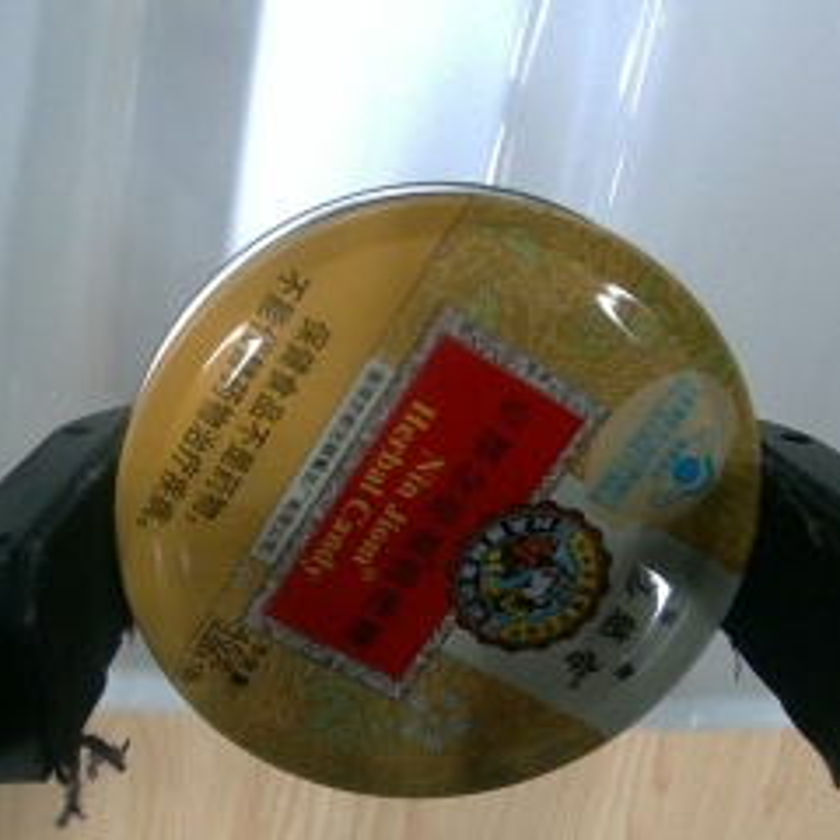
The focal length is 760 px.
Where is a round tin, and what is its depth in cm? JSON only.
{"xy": [435, 516], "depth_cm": 6.8}
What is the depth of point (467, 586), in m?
0.070
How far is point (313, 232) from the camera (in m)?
0.061
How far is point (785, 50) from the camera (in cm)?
23.6
